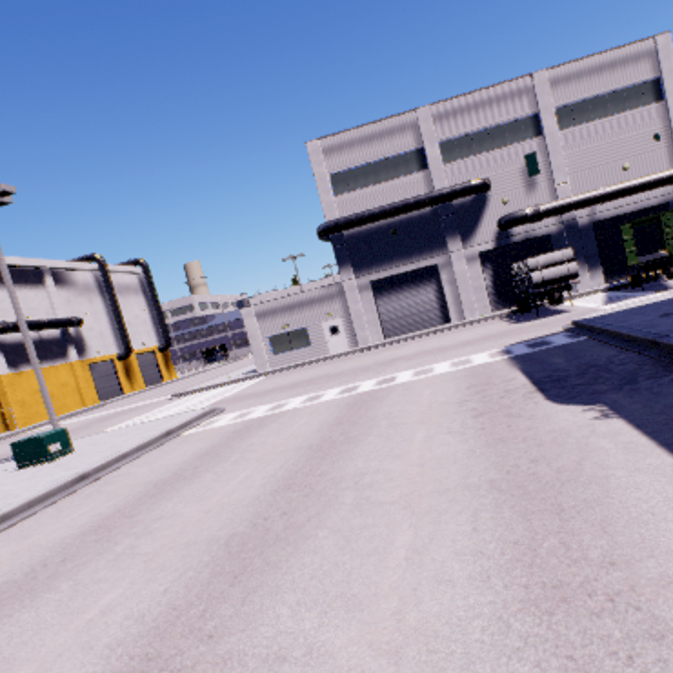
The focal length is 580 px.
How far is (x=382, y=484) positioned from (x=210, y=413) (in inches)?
686

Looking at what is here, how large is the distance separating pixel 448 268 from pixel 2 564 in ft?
116

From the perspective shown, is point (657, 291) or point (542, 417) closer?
point (542, 417)

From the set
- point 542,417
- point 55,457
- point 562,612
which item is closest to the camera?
point 562,612

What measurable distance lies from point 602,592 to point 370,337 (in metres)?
38.8

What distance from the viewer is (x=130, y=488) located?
1389 cm

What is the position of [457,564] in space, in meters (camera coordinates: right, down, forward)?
(1.20, 2.25, 5.48)

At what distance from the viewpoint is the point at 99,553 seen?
9231 millimetres

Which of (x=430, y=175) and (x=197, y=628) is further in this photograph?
(x=430, y=175)

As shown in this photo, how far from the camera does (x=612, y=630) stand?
3.85m

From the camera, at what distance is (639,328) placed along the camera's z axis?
1575 cm

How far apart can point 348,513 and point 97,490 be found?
9343 mm

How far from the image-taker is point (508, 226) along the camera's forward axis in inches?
1566

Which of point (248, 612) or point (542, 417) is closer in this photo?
point (248, 612)

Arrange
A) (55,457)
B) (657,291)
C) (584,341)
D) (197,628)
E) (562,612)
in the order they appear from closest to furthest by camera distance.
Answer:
(562,612) → (197,628) → (584,341) → (55,457) → (657,291)

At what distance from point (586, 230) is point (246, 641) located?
40.3 meters

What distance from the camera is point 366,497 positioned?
329 inches

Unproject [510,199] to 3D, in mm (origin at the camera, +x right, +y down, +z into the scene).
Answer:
(12260, -9461, 40508)

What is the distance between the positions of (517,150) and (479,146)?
2.62 meters

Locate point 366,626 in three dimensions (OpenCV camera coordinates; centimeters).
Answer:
(27, 251, 484)

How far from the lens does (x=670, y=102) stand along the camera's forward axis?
125 ft

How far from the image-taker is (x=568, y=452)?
25.9 feet

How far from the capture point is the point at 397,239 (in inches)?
1660
